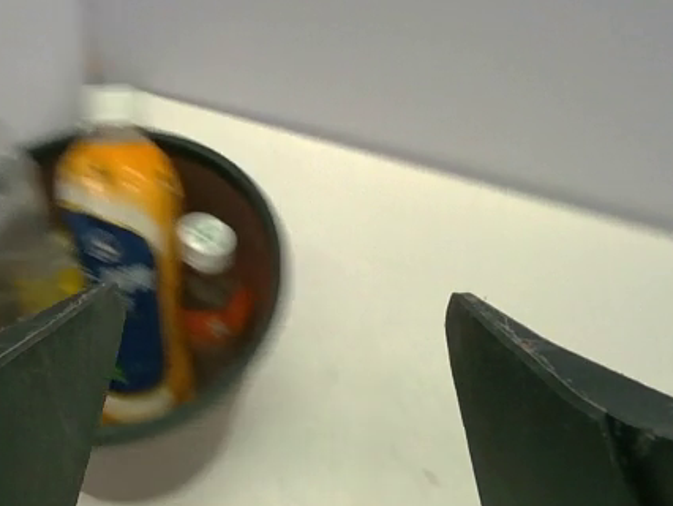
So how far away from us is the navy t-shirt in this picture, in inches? not visible
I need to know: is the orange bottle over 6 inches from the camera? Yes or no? yes
